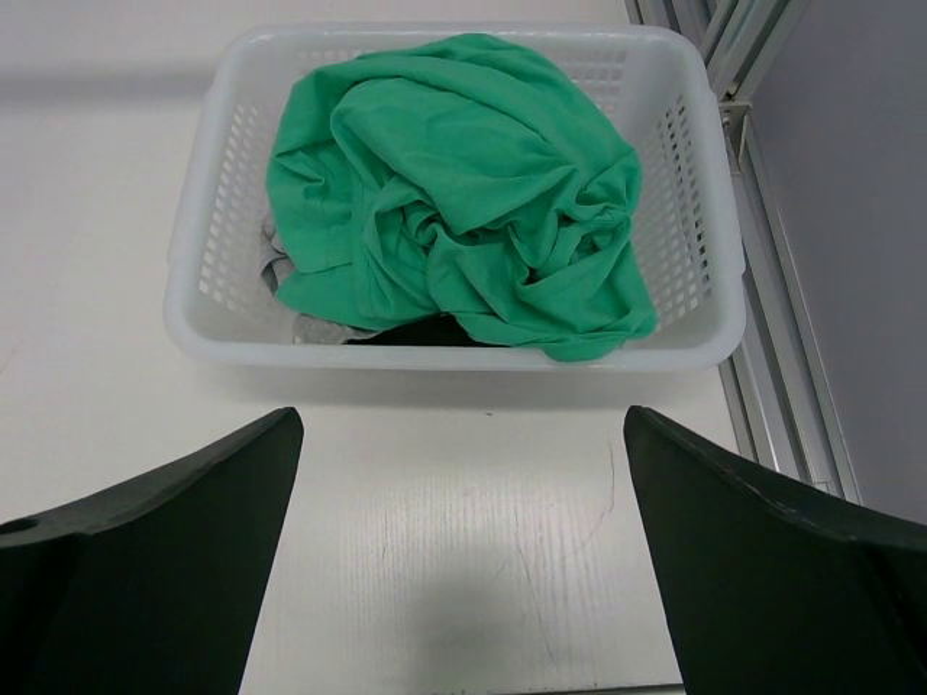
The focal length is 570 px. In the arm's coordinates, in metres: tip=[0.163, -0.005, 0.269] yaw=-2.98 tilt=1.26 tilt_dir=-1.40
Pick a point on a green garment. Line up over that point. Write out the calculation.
Green garment: pixel (445, 177)
Where the gripper would land: (467, 519)
Offset right in the image ~ -0.011 m
Offset up in the image ~ 0.163 m
Image right, in the arm's axes = (cos(yaw), sin(yaw)) = (cos(-2.98), sin(-2.98)) = (-0.987, -0.161)
Image up, in the arm's axes = (-sin(yaw), cos(yaw)) = (0.161, -0.987)
Move = offset right * image right + offset up * image up = -0.011 * (-0.987, -0.161) + 0.163 * (0.161, -0.987) = (0.037, -0.159) m
New position = tip + move = (0.163, -0.005) + (0.037, -0.159) = (0.200, -0.164) m
Length of the move = sqrt(0.037**2 + (-0.159)**2) = 0.163 m
Already lined up (within 0.02 m)? 0.163 >= 0.02, so no
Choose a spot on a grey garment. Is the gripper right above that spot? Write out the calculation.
Grey garment: pixel (316, 332)
Where the gripper would land: (467, 519)
Offset right in the image ~ -0.094 m
Offset up in the image ~ 0.105 m
Image right, in the arm's axes = (cos(yaw), sin(yaw)) = (cos(-2.98), sin(-2.98)) = (-0.987, -0.161)
Image up, in the arm's axes = (-sin(yaw), cos(yaw)) = (0.161, -0.987)
Move = offset right * image right + offset up * image up = -0.094 * (-0.987, -0.161) + 0.105 * (0.161, -0.987) = (0.110, -0.089) m
New position = tip + move = (0.163, -0.005) + (0.110, -0.089) = (0.273, -0.094) m
Length of the move = sqrt(0.110**2 + (-0.089)**2) = 0.141 m
Lined up (within 0.02 m)? 0.141 >= 0.02, so no
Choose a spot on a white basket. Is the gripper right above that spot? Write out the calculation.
White basket: pixel (642, 73)
Where the gripper would land: (467, 519)
Offset right in the image ~ 0.133 m
Offset up in the image ~ 0.317 m
Image right, in the arm's axes = (cos(yaw), sin(yaw)) = (cos(-2.98), sin(-2.98)) = (-0.987, -0.161)
Image up, in the arm's axes = (-sin(yaw), cos(yaw)) = (0.161, -0.987)
Move = offset right * image right + offset up * image up = 0.133 * (-0.987, -0.161) + 0.317 * (0.161, -0.987) = (-0.080, -0.334) m
New position = tip + move = (0.163, -0.005) + (-0.080, -0.334) = (0.083, -0.339) m
Length of the move = sqrt((-0.080)**2 + (-0.334)**2) = 0.343 m
Lined up (within 0.02 m)? 0.343 >= 0.02, so no
